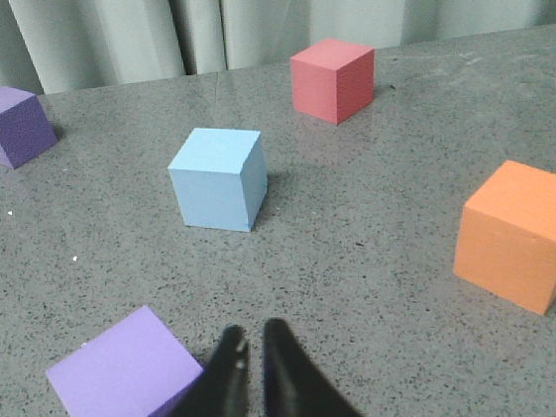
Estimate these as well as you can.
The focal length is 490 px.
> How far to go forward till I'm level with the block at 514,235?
~6.6 inches
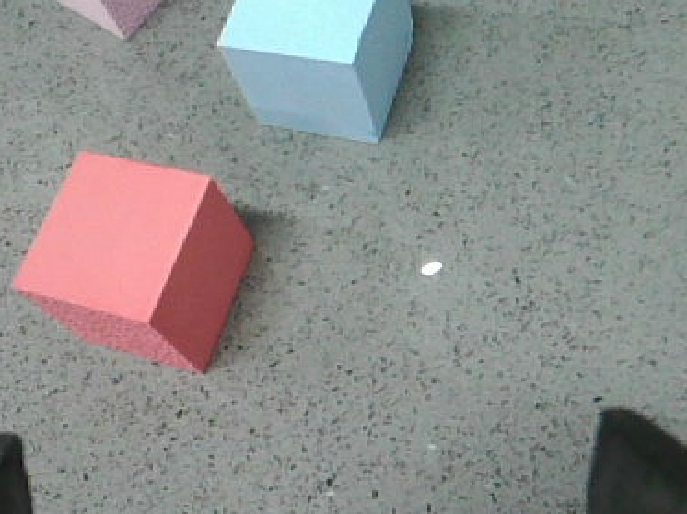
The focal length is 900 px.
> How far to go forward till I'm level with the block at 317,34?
~10.4 inches
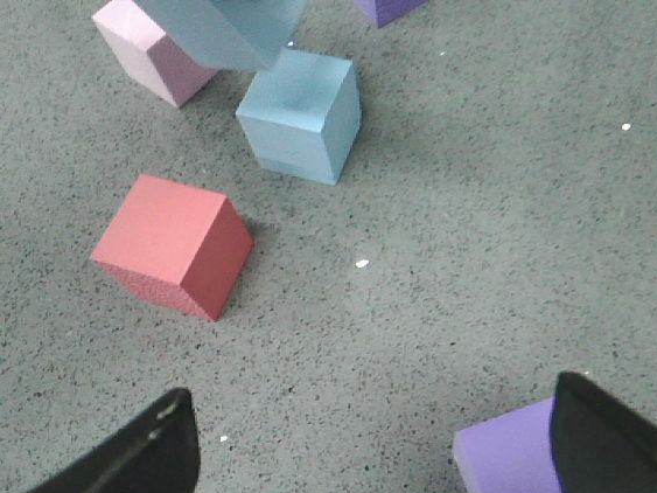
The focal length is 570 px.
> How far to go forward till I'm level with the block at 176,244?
~8.6 inches
